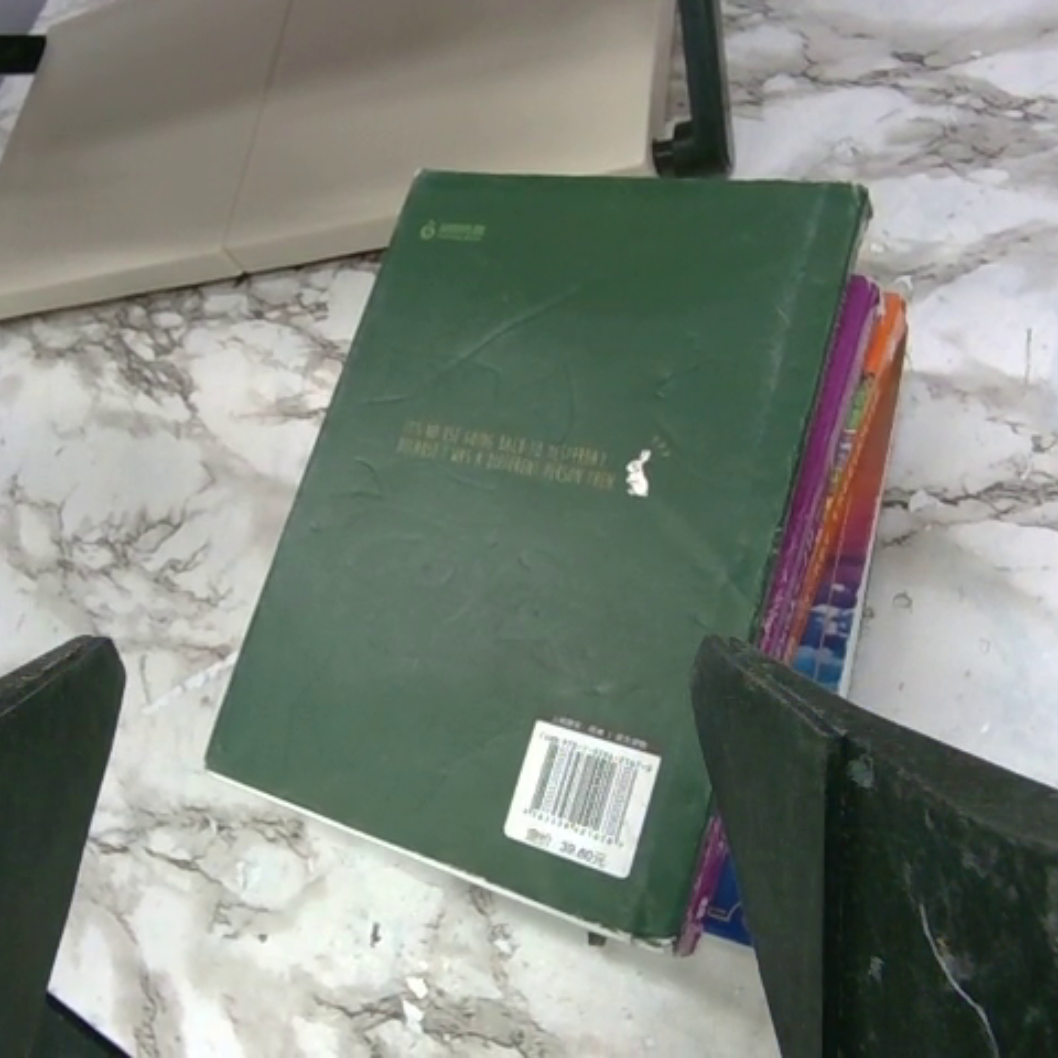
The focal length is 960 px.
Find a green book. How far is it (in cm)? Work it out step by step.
Position in the image: (530, 534)
Opposite edges: (438, 864), (616, 180)
Apparent span = sqrt((616 - 438)^2 + (864 - 180)^2) = 707 px
Real span ≈ 21.4 cm
Depth = focal length * real span / apparent span = 960 * 21.4 / 707 = 29.1 cm
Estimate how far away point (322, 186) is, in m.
0.49
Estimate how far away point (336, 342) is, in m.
0.49
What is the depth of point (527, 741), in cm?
25.8
